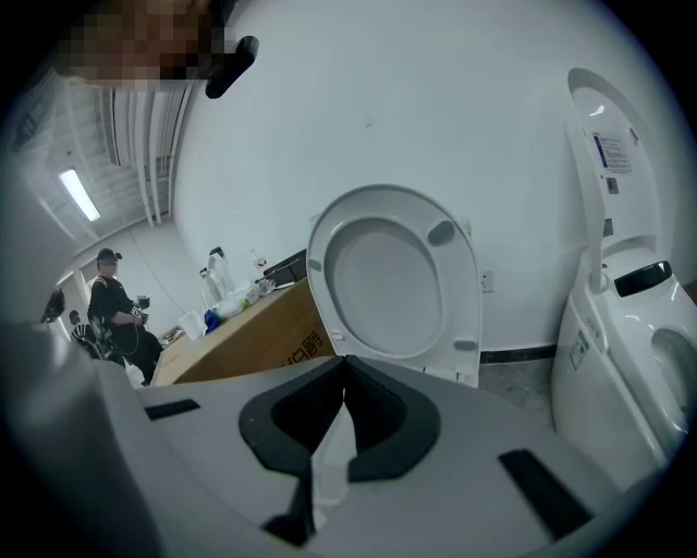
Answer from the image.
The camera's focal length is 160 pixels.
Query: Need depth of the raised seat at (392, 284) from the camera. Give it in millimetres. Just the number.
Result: 302
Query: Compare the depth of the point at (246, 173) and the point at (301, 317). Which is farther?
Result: point at (246, 173)
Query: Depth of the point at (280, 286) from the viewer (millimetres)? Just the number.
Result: 669
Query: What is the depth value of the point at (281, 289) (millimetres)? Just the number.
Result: 644
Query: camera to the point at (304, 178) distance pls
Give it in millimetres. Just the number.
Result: 617
